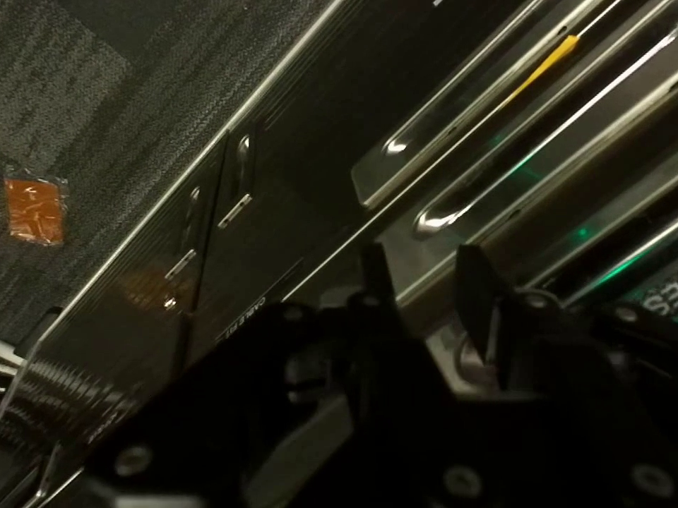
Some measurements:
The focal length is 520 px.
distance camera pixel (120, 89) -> 999 mm
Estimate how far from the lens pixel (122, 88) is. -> 1000 mm
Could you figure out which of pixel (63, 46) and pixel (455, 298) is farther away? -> pixel (63, 46)
